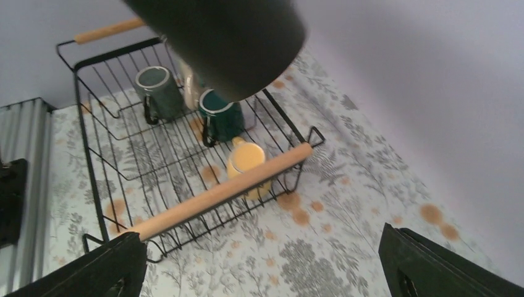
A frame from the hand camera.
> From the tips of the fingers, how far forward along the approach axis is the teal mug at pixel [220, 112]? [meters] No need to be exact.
0.42
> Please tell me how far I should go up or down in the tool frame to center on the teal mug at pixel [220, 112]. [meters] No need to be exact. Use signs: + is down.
+0.08
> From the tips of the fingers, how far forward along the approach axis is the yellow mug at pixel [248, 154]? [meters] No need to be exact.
0.31
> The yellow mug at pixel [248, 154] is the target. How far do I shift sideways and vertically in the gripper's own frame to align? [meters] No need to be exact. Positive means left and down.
[+0.03, +0.12]
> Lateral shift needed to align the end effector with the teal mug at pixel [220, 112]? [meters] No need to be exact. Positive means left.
+0.09
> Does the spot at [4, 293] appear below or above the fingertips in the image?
below
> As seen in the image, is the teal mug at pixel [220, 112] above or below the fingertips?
above
